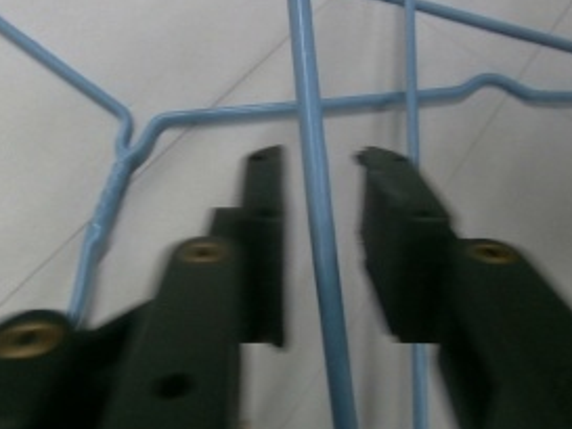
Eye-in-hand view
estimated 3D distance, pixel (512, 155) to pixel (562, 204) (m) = 0.03
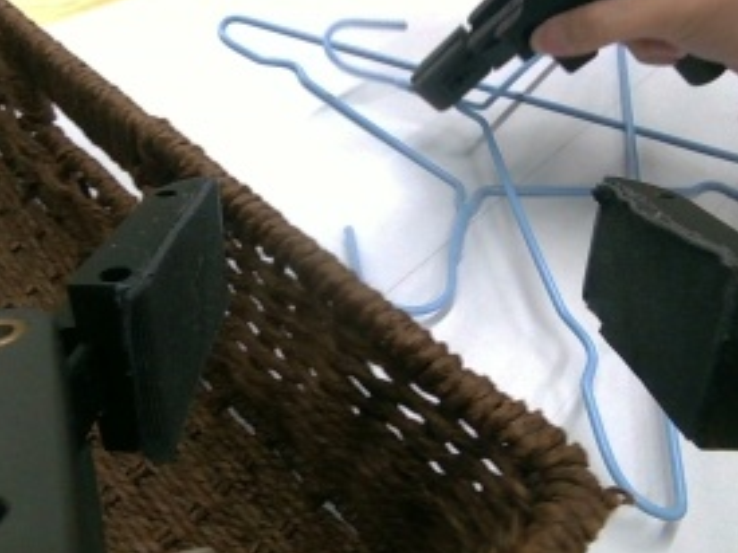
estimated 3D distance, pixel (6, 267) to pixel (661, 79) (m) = 0.42
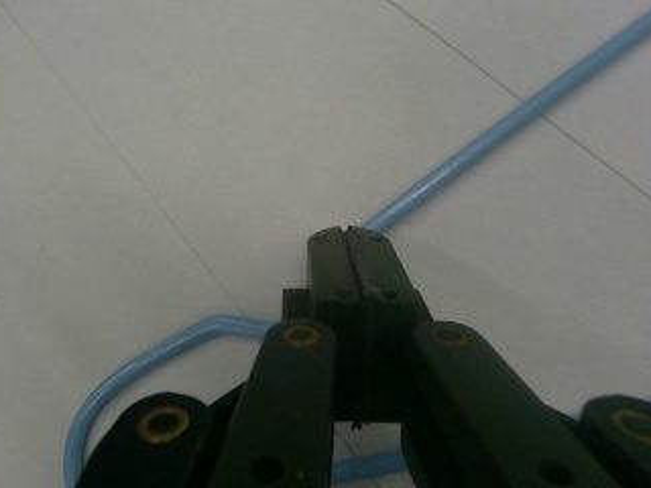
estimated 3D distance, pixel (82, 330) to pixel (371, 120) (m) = 0.10
